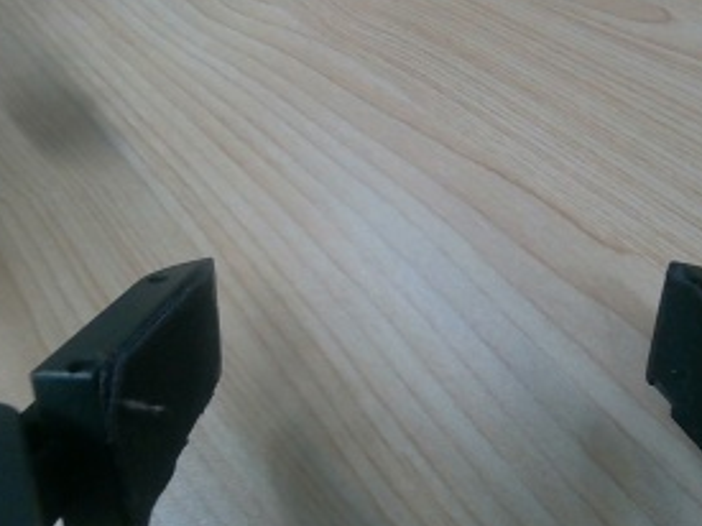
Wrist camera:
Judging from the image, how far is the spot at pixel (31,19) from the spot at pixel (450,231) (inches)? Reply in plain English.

Around 7.4 inches, point to point.

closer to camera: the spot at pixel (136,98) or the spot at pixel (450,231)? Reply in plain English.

The spot at pixel (450,231) is nearer the lens.

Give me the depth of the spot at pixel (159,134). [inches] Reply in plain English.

Its depth is about 6.8 inches.

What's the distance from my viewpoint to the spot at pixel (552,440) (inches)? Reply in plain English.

That's 4.3 inches.

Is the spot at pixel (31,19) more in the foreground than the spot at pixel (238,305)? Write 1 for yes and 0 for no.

0

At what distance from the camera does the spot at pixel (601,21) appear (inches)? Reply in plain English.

The depth is 7.4 inches.

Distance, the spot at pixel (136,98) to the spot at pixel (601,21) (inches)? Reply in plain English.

roughly 6.3 inches

